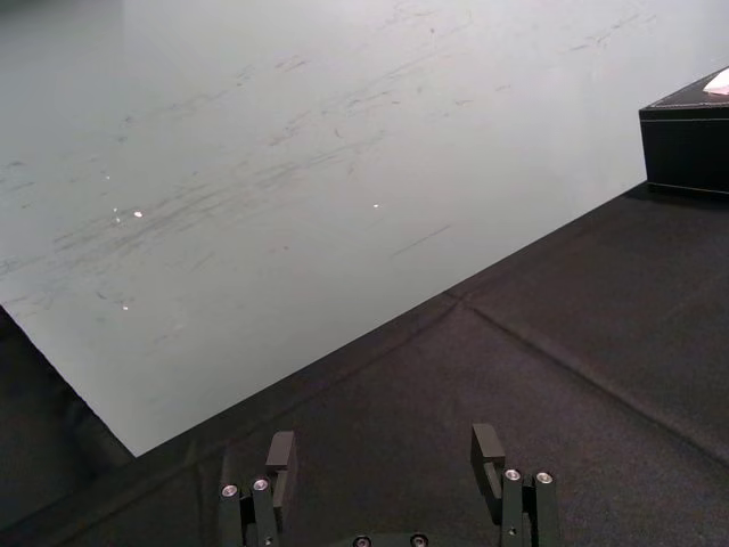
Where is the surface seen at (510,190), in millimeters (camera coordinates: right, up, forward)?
(238, 139, 756)

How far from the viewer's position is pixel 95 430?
612mm

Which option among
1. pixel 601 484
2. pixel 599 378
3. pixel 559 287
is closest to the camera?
pixel 601 484

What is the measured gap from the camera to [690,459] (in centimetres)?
24.9

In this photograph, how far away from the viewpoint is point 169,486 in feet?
1.538

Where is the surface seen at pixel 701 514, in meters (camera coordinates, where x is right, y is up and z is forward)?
(0.164, -0.119, 0.221)

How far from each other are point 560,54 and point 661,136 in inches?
11.28

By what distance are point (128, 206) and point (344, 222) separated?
29.6 centimetres

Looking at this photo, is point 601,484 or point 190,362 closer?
point 601,484

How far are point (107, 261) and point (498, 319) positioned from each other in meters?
0.510

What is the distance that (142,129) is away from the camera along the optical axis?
0.579 metres

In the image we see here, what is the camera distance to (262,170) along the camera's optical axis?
0.629m

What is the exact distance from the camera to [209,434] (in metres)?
0.519

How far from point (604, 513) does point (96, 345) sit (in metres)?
0.642

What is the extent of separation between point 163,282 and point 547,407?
1.707 feet

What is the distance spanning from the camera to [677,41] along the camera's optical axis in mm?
771

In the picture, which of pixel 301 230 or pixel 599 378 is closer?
pixel 599 378

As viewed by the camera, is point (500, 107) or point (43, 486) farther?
point (500, 107)

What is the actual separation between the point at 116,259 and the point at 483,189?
55.7 centimetres

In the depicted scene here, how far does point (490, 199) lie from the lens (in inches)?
29.43

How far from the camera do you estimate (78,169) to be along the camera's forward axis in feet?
1.882

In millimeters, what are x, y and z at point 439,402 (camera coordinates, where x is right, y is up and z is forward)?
(64, -117, 409)

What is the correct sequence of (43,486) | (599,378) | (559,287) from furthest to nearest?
(43,486), (559,287), (599,378)
